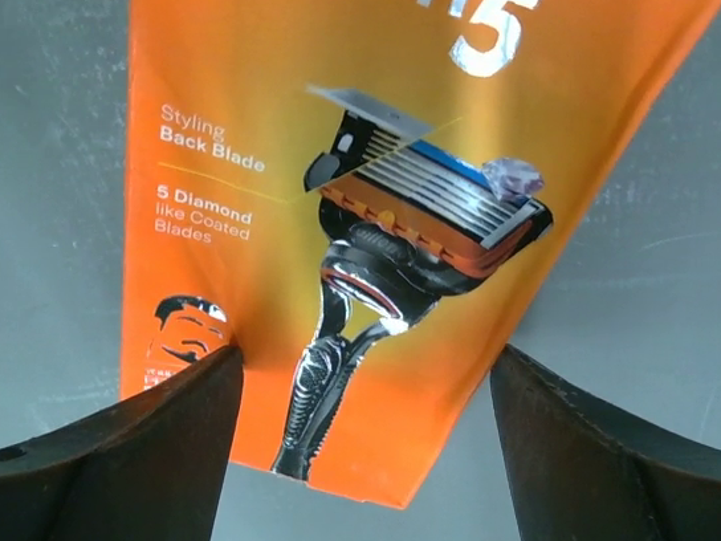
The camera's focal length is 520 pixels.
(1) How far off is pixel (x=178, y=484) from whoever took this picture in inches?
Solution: I'd estimate 4.0 inches.
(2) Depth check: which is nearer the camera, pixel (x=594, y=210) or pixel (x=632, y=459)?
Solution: Pretty sure it's pixel (x=632, y=459).
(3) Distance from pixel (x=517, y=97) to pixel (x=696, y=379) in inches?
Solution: About 4.6 inches apart.
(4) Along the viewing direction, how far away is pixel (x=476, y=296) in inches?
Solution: Its depth is about 4.9 inches.
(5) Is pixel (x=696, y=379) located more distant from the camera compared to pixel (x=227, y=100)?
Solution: Yes.
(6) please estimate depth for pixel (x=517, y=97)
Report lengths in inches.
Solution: Maybe 4.0 inches.
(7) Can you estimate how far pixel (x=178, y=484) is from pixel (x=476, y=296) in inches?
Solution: Just about 3.0 inches.
